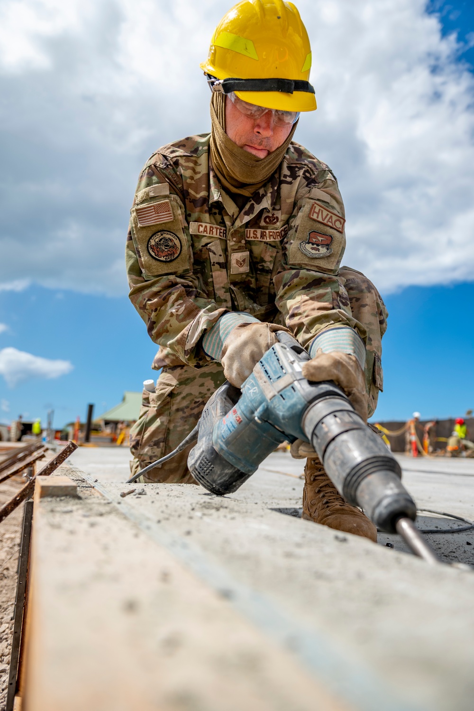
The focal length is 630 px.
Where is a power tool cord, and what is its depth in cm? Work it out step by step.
Pixel: (168, 456)
Endpoints: (128, 483), (198, 430)
Size in the image = √((198 − 128)² + (483 − 430)²) = 88 px
True size ≈ 18.3 cm
Distance from the camera = focal length × true size / size in the image = 630 × 18.3 / 88 = 131.0 cm
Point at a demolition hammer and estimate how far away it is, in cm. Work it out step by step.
Pixel: (292, 421)
Endpoints: (211, 397), (437, 557)
Size in the image = √((437 − 211)² + (557 − 397)²) = 277 px
True size ≈ 43.7 cm
Distance from the camera = focal length × true size / size in the image = 630 × 43.7 / 277 = 99.4 cm
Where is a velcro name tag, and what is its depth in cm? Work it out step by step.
Pixel: (267, 234)
Endpoints: (245, 235), (287, 233)
Size in the image = √((287 − 245)² + (235 − 233)²) = 42 px
True size ≈ 10.8 cm
Distance from the camera = focal length × true size / size in the image = 630 × 10.8 / 42 = 162.0 cm
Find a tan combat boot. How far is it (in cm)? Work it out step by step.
Pixel: (331, 504)
Endpoints: (304, 467), (375, 542)
Size in the image = √((375 − 304)² + (542 − 467)²) = 103 px
True size ≈ 20.4 cm
Distance from the camera = focal length × true size / size in the image = 630 × 20.4 / 103 = 124.8 cm
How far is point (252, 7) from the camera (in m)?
1.488
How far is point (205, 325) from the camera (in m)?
1.328
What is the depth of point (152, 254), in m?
1.521
